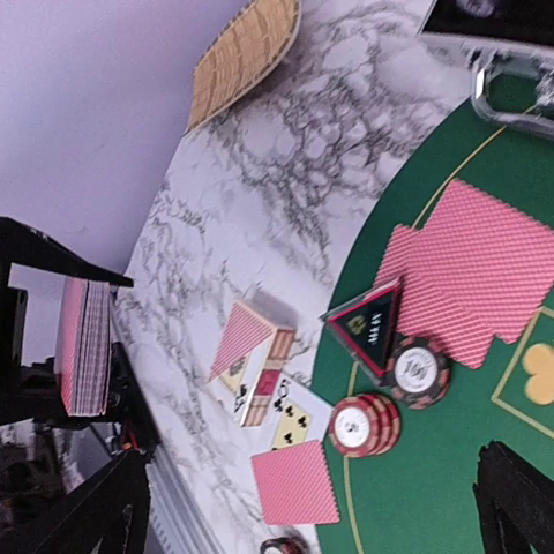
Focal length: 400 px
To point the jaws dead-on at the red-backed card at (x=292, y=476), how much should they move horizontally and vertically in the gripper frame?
The gripper should go 1.4 cm to the left and 17.3 cm down.
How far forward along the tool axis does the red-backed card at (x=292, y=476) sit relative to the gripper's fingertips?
Estimated 12.0 cm.
